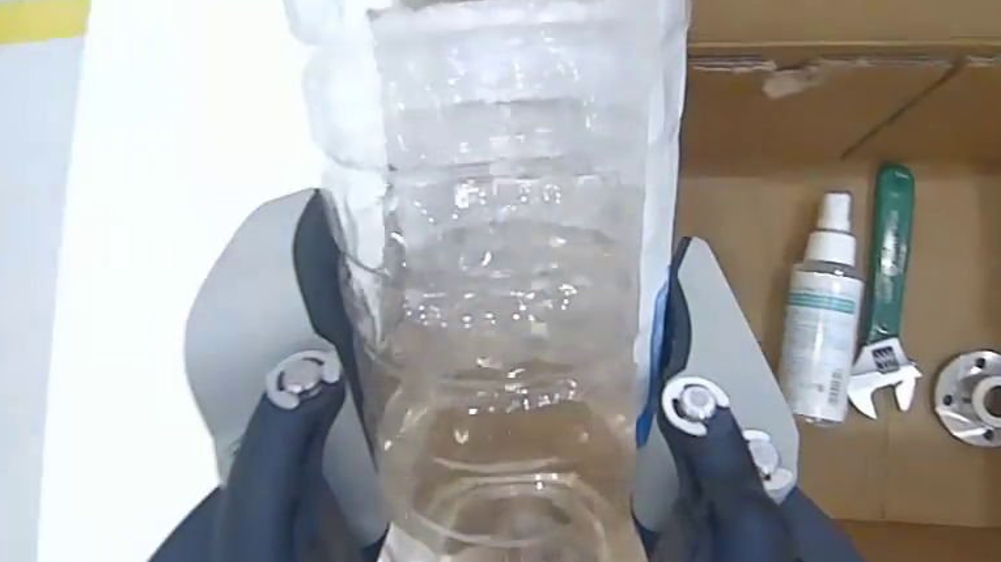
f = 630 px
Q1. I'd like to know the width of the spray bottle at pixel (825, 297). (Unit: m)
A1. 0.039 m wide.

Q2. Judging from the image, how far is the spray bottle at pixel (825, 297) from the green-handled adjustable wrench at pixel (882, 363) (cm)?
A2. It's about 6.1 cm.

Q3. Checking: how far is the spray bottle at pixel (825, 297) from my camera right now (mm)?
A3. Close to 355 mm.

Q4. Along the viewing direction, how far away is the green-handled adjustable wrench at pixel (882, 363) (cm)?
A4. Looks like 36.9 cm.

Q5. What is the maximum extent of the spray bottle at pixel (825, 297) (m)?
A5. It comes to about 0.136 m.

